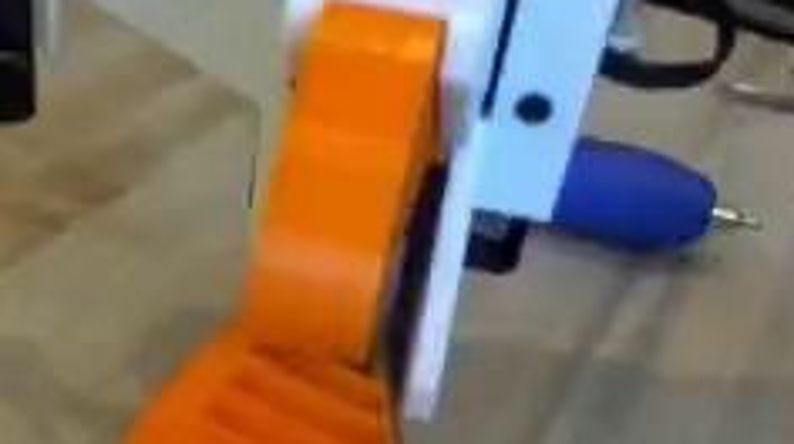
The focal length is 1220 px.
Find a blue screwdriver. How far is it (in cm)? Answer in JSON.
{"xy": [640, 203], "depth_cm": 57.0}
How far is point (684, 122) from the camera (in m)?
0.735
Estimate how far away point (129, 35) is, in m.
0.736
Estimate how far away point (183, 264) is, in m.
0.536
